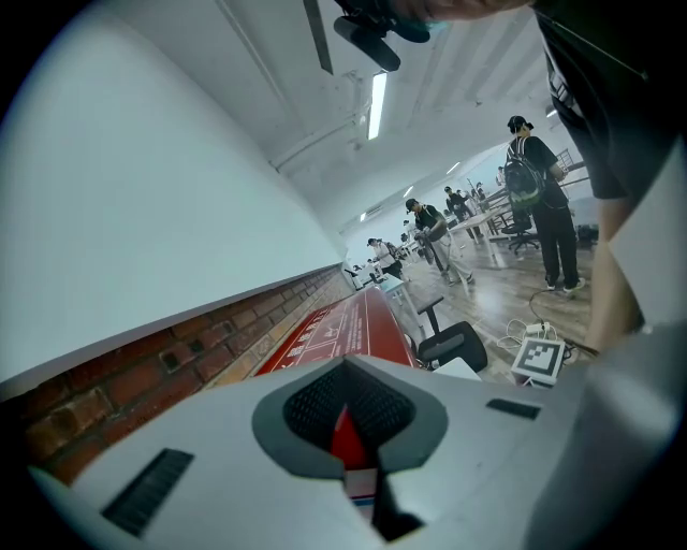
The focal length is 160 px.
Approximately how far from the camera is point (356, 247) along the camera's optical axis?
14.172 ft

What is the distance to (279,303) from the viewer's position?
2.409ft

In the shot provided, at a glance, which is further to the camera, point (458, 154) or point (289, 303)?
point (458, 154)

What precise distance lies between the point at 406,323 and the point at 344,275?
4.862 feet

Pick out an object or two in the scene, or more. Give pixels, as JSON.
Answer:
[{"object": "red lid", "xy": [349, 329]}]

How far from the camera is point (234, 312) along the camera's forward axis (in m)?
0.46

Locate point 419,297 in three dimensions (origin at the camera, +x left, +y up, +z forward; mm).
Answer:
(-1508, -401, 2949)

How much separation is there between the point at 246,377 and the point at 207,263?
32.1cm

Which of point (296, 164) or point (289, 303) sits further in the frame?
point (296, 164)

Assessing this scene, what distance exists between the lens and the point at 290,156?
1.67 m

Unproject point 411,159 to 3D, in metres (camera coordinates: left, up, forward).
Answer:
(-1.423, 2.369, 2.712)

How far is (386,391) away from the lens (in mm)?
69

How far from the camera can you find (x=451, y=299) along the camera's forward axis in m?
2.37

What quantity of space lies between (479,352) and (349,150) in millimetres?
3231

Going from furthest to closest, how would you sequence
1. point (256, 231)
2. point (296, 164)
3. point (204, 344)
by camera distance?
point (296, 164), point (256, 231), point (204, 344)

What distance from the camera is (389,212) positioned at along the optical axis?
422.6 cm

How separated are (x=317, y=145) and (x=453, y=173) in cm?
394.5

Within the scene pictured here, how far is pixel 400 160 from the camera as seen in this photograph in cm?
272.0
